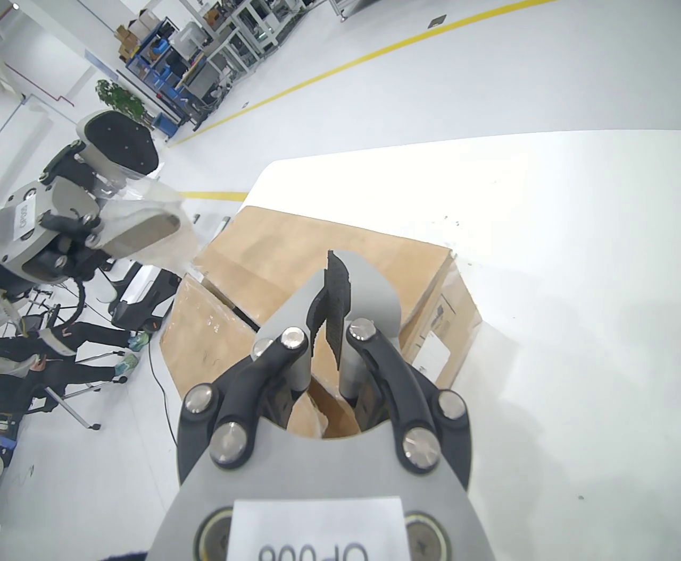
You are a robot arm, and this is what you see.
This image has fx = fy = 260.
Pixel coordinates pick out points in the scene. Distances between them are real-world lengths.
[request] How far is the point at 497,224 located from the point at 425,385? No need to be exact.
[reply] about 32 cm
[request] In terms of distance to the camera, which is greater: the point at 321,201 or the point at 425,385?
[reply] the point at 321,201
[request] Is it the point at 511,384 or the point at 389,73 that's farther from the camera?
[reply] the point at 389,73
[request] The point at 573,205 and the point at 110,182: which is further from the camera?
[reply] the point at 573,205
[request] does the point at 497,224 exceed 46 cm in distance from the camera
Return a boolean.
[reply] false
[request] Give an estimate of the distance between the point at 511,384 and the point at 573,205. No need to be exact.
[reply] about 22 cm
